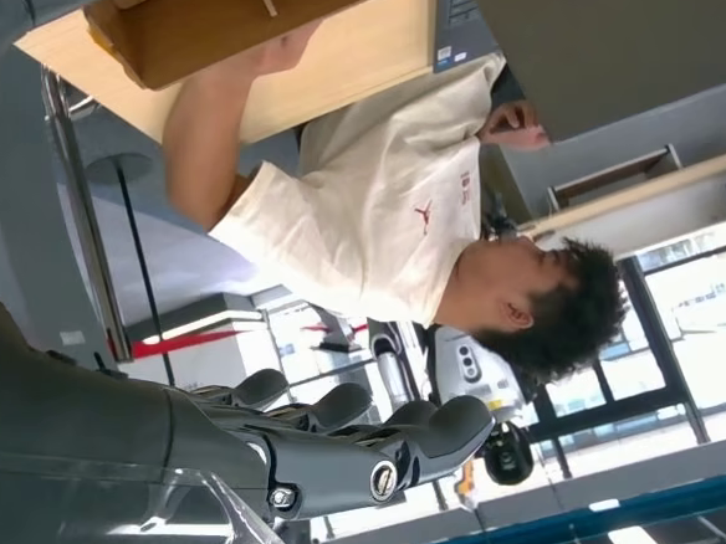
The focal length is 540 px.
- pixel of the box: (202, 26)
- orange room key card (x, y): no orange room key card visible
